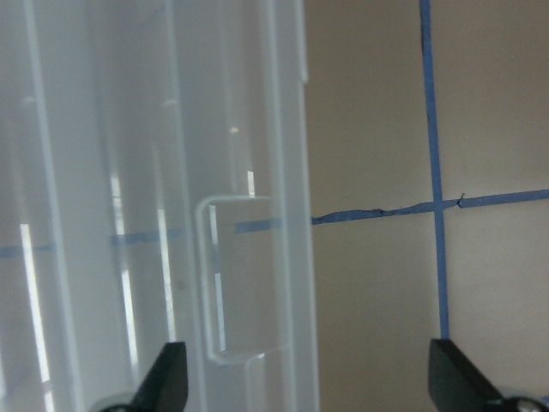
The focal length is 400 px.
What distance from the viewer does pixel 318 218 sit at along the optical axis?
0.393 meters

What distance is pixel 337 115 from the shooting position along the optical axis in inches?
15.22

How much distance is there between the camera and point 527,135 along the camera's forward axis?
1.360 feet

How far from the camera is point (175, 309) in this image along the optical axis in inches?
15.04

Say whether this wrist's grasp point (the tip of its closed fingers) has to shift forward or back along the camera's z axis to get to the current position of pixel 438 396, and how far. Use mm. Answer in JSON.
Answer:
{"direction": "back", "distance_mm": 23}

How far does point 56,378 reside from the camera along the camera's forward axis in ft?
1.223

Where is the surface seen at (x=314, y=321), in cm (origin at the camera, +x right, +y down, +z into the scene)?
(3.5, 12.0, 40.2)

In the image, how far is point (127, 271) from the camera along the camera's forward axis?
373mm

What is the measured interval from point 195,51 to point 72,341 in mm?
293

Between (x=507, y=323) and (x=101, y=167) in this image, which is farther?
(x=507, y=323)

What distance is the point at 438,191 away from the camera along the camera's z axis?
40.7 cm

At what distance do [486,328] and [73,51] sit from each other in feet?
1.624

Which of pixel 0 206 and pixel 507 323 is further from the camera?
pixel 507 323

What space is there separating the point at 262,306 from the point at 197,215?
11.0 centimetres

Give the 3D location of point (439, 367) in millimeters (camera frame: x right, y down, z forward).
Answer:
(55, 57, 136)

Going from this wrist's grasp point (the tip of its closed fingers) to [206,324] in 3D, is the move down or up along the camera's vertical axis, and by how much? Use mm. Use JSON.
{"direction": "down", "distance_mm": 58}

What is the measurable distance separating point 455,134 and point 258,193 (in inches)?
8.28

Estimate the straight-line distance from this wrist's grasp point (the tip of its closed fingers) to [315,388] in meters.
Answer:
0.283

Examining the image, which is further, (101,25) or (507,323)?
(507,323)

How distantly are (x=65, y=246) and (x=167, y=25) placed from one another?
0.223m

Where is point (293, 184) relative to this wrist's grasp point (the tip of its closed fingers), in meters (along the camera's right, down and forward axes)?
(0.003, -0.078, 0.228)

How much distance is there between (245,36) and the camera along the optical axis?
1.209ft

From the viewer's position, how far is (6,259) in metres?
0.358

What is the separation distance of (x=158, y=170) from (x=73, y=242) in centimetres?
10.2

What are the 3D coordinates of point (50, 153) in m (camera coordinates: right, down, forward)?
(-0.206, -0.045, 0.355)
